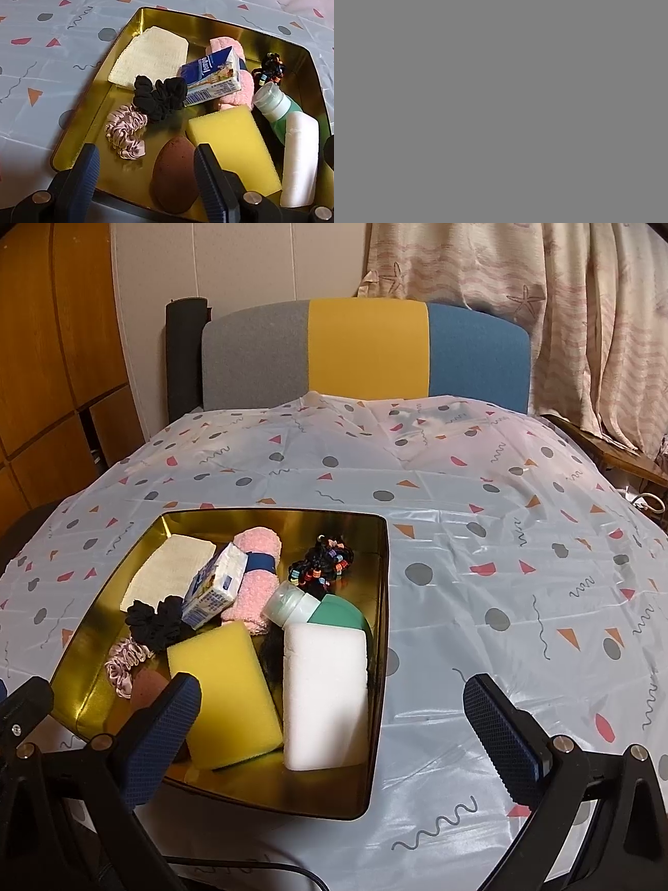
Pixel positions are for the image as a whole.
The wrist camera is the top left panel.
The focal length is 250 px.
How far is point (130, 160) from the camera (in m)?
0.258
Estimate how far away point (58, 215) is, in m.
0.070
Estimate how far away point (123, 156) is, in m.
0.253
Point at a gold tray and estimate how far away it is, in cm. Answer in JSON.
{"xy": [87, 108], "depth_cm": 26.2}
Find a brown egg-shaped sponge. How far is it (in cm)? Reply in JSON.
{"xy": [176, 181], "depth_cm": 21.0}
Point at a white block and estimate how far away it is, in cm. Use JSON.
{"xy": [300, 157], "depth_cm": 20.4}
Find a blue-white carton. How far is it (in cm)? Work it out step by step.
Location: (213, 75)
Endpoints: (186, 84), (240, 67)
Apparent span = √((240 - 186)² + (84 - 67)²) = 57 px
True span ≈ 6.6 cm
Depth = focal length · true span / apparent span = 250 · 6.6 / 57 = 28.9 cm
